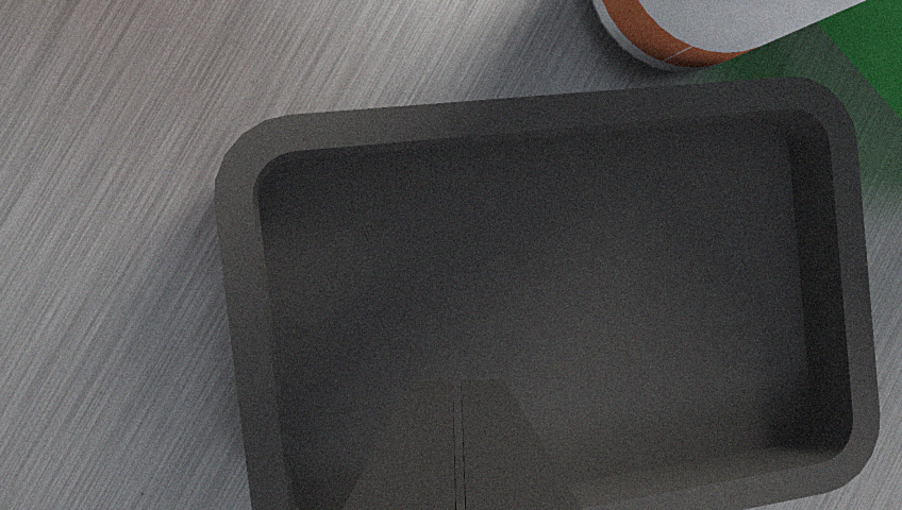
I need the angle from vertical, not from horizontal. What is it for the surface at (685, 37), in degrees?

0°

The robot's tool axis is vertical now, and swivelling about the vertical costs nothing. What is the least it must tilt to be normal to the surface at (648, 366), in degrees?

0°

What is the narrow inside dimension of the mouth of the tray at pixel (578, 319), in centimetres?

9.0 cm

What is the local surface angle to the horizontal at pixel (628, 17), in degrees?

90°

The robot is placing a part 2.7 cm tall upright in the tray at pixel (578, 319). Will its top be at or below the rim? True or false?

false

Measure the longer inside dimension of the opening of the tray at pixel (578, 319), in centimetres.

14.2 cm

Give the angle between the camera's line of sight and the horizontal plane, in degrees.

79°

